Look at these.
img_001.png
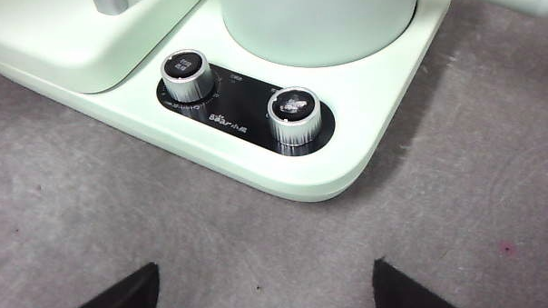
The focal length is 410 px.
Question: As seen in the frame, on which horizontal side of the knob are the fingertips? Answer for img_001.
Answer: right

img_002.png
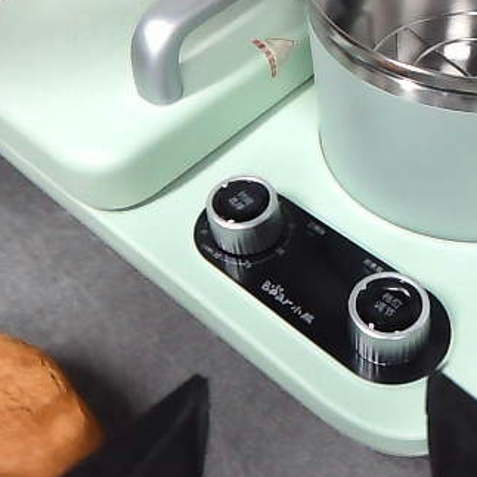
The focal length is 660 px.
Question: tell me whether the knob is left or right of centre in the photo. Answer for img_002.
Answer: right

